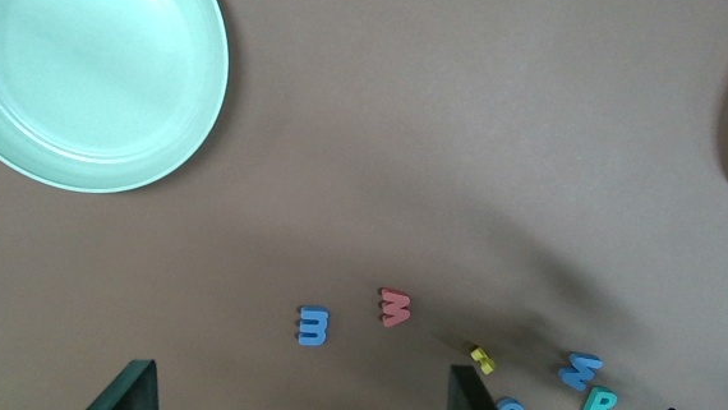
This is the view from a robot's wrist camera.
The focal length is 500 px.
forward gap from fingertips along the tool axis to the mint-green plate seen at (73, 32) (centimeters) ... 19.8
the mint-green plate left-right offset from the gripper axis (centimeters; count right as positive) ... -17.5
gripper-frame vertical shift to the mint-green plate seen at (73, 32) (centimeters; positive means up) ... 16.4
